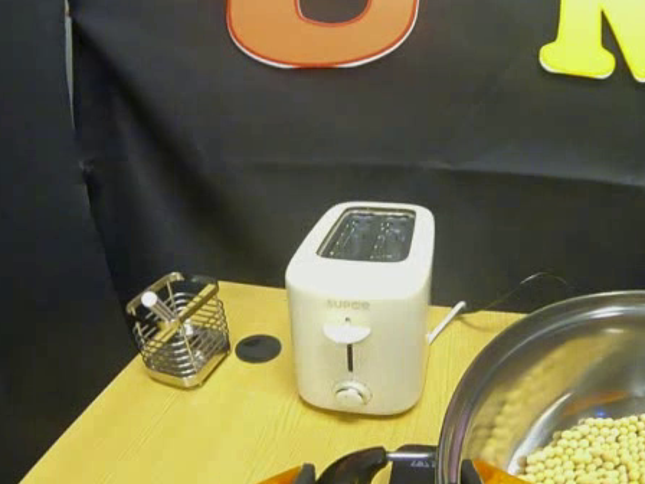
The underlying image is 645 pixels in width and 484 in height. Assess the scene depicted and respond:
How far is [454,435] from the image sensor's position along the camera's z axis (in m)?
0.148

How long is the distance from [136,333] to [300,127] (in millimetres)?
385

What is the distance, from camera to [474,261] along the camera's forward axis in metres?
0.654

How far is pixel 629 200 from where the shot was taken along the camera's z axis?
1.842 ft

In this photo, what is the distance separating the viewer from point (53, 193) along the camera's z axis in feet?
2.024

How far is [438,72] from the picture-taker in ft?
1.886

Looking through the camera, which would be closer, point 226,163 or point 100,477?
point 100,477

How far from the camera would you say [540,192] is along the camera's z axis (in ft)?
1.963

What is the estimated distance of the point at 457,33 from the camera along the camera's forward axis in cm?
54.8

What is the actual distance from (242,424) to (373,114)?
0.468 meters

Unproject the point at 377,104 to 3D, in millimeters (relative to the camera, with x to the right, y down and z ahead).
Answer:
(70, -215, 604)

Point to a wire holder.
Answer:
(180, 332)

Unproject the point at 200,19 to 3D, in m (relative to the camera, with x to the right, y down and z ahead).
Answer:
(-0.188, -0.363, 0.579)

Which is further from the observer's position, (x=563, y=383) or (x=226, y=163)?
(x=226, y=163)

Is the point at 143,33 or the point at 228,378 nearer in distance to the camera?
the point at 228,378

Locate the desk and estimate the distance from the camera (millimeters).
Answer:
[160,454], 337 millimeters

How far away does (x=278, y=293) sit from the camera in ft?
2.086

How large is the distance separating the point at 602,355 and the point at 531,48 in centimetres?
50.9

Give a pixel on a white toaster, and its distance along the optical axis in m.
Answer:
[357,306], 0.343 m

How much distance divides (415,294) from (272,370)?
196 millimetres
